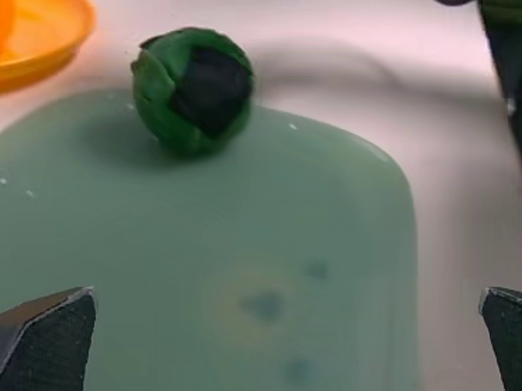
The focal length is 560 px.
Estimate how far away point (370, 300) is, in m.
0.220
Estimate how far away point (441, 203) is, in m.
0.283
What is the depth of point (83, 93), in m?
0.327
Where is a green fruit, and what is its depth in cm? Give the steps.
Pixel: (192, 73)
Opposite edges: (134, 97), (252, 86)
Span in the image = sqrt((252 - 134)^2 + (97 - 86)^2) = 119 px
Physical span: about 5.6 cm
Depth = focal length * physical span / span in the image = 560 * 5.6 / 119 = 26.4 cm
